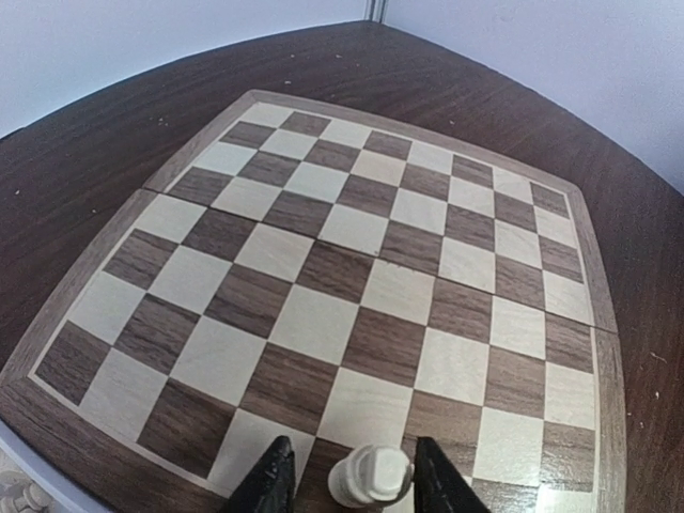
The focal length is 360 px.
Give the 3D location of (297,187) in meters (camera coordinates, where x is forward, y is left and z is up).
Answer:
(0.198, 0.030, 0.045)

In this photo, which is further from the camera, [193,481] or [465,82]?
[465,82]

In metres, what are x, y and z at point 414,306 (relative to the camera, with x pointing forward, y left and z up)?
(0.159, -0.028, -0.017)

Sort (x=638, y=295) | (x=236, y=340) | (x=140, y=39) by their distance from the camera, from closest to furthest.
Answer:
1. (x=236, y=340)
2. (x=638, y=295)
3. (x=140, y=39)

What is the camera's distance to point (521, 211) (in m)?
0.215

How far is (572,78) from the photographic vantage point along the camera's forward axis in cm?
43.3

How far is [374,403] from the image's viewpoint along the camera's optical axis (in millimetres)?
130

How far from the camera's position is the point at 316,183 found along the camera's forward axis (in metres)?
0.202

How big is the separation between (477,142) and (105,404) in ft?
1.109

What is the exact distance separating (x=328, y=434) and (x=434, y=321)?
0.068 meters

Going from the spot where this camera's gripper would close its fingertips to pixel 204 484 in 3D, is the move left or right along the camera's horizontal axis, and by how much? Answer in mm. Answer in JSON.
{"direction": "left", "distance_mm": 52}

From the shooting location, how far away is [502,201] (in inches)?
8.58

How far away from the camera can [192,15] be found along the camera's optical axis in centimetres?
36.1

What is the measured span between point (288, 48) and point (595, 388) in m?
0.484

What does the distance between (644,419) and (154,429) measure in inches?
10.23

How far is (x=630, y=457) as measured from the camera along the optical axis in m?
0.142

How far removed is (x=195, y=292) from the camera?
0.148 metres

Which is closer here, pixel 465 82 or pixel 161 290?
pixel 161 290

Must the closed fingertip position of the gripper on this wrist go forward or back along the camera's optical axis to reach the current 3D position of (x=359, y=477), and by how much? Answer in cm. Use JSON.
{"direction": "back", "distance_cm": 2.2}

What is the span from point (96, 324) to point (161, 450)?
6.4 centimetres

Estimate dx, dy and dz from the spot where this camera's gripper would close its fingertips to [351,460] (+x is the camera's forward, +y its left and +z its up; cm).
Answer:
(-1.6, 0.1, 0.8)

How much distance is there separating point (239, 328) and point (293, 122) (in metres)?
0.164

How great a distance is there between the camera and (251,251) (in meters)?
0.166

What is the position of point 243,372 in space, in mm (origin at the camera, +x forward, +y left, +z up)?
(130, 42, -40)

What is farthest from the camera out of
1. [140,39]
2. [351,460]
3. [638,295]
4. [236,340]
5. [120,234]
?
[140,39]

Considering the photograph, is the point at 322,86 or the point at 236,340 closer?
the point at 236,340

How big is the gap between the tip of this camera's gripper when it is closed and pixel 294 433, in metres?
0.034
